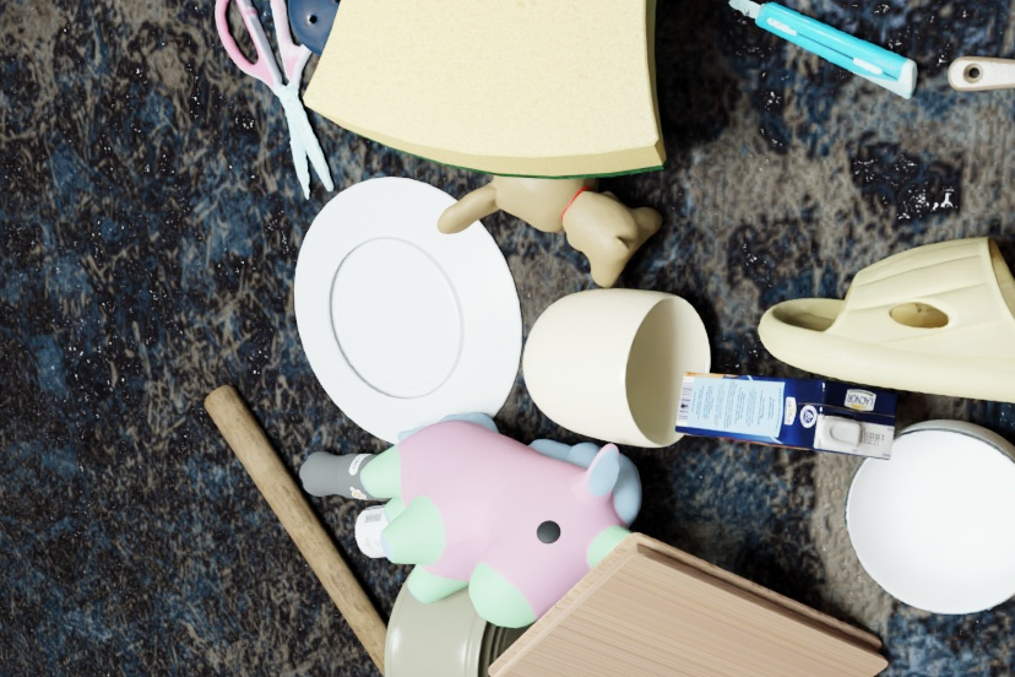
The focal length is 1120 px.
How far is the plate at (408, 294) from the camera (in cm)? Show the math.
Edge pixels: (391, 176), (391, 443)
Physical size ≈ 20.1 cm
Apparent size = 443 - 176 = 267 px
Distance = focal length * physical size / apparent size = 1120 * 20.1 / 267 = 84.3 cm
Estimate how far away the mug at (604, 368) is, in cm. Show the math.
Edge pixels: (521, 367), (710, 367)
Physical size ≈ 12.4 cm
Apparent size = 710 - 521 = 189 px
Distance = focal length * physical size / apparent size = 1120 * 12.4 / 189 = 73.5 cm
